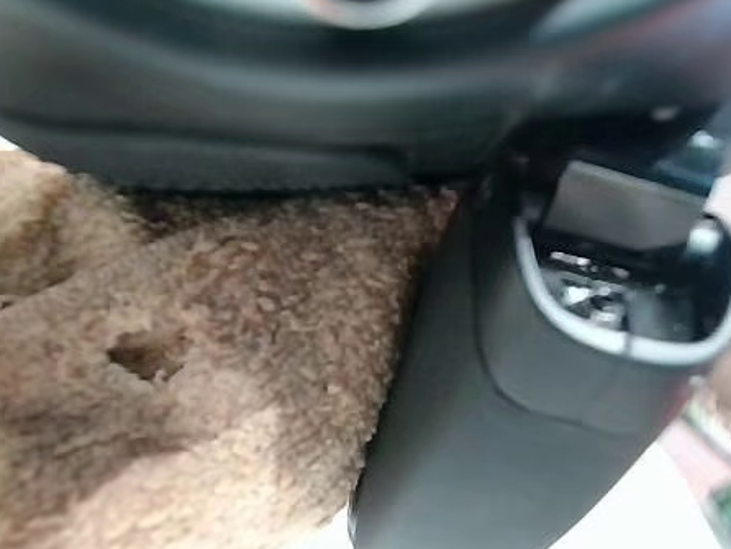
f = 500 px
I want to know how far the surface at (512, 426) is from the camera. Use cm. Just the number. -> 6.3
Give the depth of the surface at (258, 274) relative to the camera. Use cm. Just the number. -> 7.4
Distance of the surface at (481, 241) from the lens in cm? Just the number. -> 6.2
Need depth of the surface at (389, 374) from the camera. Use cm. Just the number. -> 7.4
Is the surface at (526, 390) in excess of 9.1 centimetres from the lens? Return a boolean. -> false
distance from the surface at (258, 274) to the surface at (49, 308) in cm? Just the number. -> 2.9
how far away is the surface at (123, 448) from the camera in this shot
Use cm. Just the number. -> 5.7
